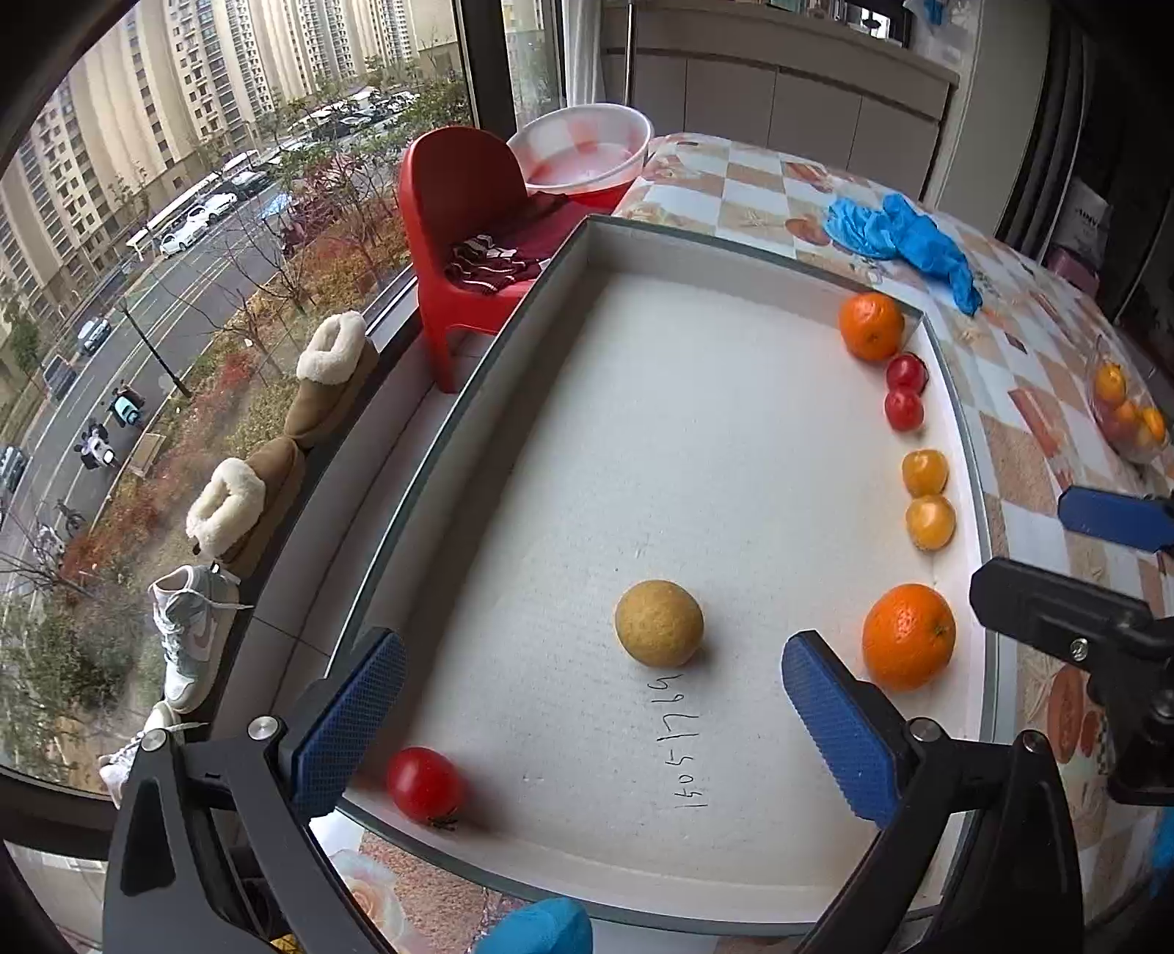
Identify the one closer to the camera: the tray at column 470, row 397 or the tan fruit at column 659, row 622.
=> tan fruit
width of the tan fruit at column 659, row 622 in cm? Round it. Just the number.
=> 3
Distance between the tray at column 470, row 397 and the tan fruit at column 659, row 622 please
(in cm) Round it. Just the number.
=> 10
